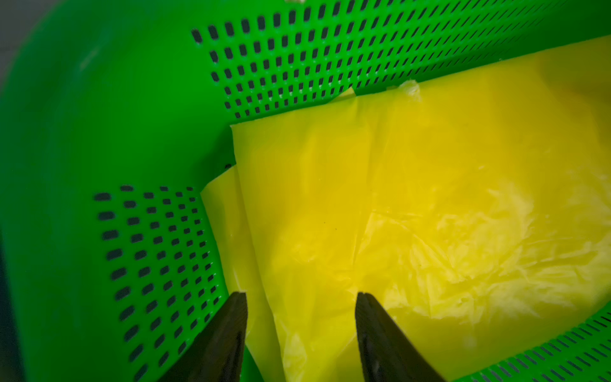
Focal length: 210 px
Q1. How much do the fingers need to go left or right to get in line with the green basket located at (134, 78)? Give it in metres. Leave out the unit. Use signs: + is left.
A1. +0.066

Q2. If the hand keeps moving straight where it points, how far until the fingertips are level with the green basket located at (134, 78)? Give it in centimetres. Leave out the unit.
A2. 3.0

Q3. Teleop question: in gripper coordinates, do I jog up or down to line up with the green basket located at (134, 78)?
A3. up

